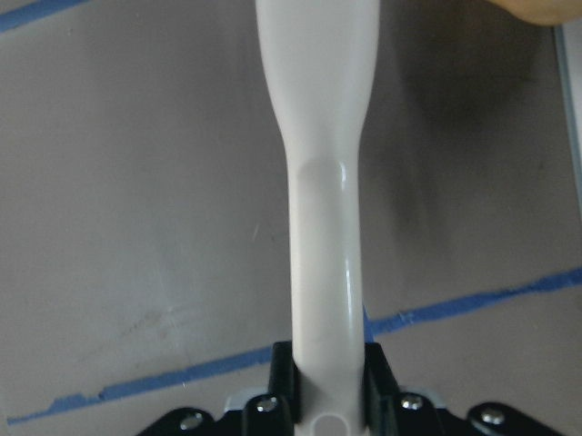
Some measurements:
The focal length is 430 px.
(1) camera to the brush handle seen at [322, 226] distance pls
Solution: Roughly 0.137m.
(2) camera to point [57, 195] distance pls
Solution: Roughly 0.281m.
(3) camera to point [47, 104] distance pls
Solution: Roughly 0.271m.
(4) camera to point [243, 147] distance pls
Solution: Roughly 0.263m.
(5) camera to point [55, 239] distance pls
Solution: Roughly 0.286m.
